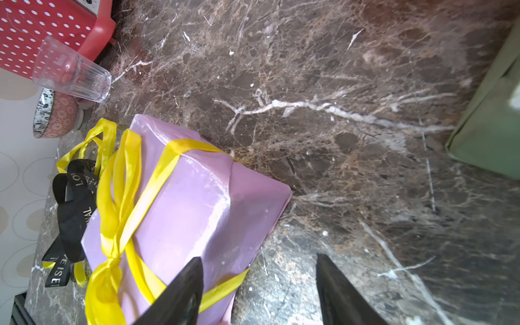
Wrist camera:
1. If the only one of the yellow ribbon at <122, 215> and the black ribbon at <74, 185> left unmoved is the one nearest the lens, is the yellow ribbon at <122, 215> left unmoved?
yes
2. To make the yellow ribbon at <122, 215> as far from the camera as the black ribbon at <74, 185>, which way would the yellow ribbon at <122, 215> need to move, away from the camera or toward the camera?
away from the camera
